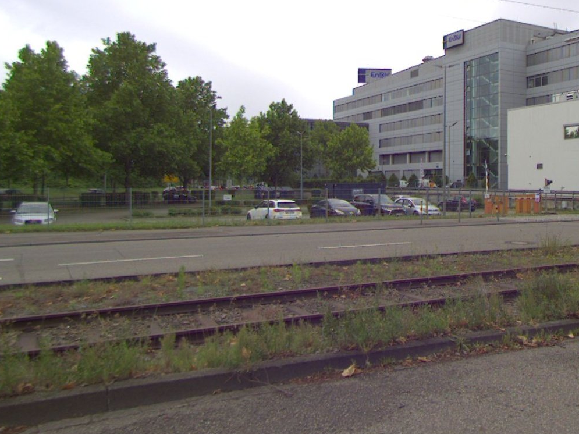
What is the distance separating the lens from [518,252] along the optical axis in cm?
1293

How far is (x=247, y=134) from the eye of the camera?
6218 centimetres

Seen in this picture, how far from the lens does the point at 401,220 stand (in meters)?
22.2

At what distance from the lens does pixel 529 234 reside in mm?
16475

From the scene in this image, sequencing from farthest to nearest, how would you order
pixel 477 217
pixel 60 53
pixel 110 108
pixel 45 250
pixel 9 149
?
pixel 110 108, pixel 60 53, pixel 9 149, pixel 477 217, pixel 45 250

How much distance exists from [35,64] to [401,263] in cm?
4347

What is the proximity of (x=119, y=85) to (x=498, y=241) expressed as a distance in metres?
49.7

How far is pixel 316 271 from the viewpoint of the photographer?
33.5ft

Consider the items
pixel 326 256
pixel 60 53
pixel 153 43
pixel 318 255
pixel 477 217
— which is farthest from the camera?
pixel 153 43

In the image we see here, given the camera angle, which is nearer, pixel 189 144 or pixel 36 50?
pixel 36 50

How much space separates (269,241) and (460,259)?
5.49m

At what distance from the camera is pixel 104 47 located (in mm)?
62029

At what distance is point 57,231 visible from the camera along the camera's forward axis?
18498mm

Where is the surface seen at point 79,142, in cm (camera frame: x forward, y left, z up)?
(4900, 1695, 592)

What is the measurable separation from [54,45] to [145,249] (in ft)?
131

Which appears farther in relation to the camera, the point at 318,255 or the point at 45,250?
the point at 45,250

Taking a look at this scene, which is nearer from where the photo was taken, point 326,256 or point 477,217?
point 326,256

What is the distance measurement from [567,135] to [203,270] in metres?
57.1

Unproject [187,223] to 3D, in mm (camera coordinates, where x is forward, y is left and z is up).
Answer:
(21178, 3563, -205)

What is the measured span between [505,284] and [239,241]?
28.7 ft

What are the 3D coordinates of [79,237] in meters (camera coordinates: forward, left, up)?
(17.46, 5.96, -0.52)

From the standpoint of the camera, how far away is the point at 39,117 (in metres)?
47.1

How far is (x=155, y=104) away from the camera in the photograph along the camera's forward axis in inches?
2463
